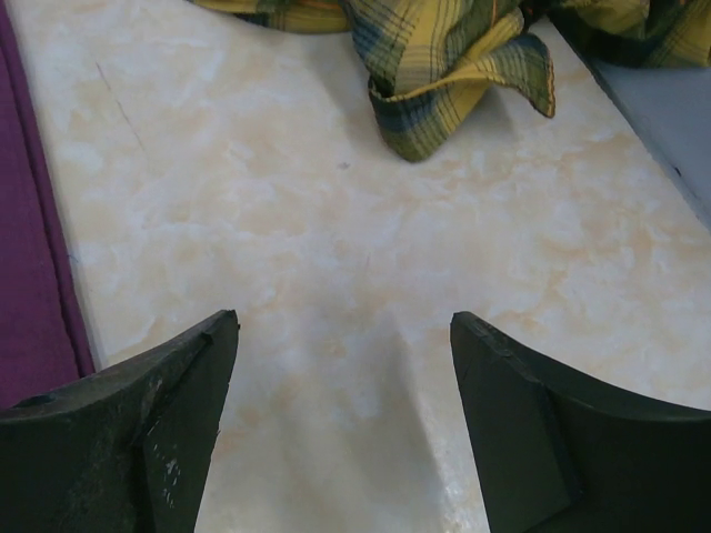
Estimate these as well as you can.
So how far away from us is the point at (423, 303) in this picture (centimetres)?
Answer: 20.7
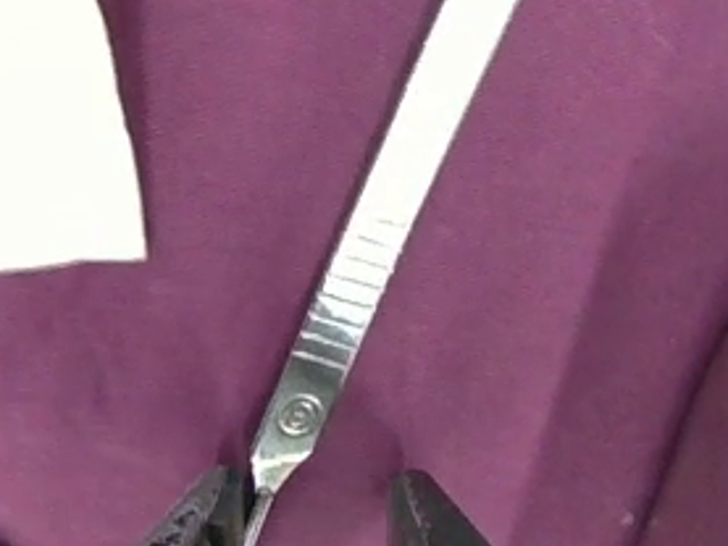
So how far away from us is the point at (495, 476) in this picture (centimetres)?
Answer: 15.5
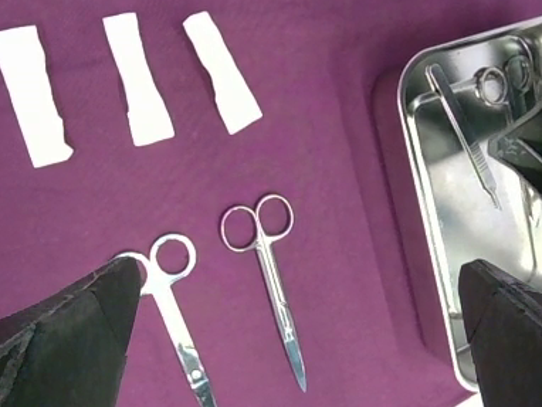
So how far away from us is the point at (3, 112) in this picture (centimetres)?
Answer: 29.1
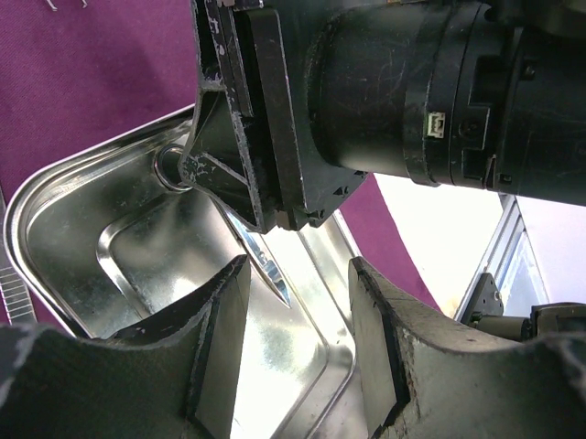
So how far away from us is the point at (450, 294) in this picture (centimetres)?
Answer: 43.2
